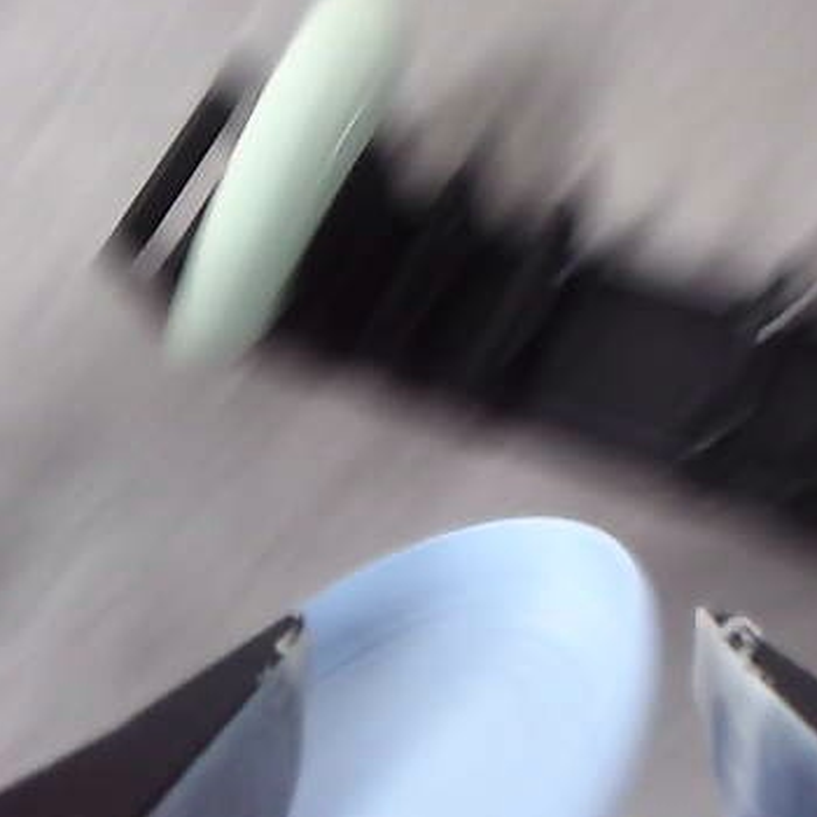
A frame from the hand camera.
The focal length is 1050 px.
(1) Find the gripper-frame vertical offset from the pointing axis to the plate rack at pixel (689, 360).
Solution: It's 8.1 cm down.
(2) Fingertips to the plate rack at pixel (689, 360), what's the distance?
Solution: The gap is 40.5 cm.
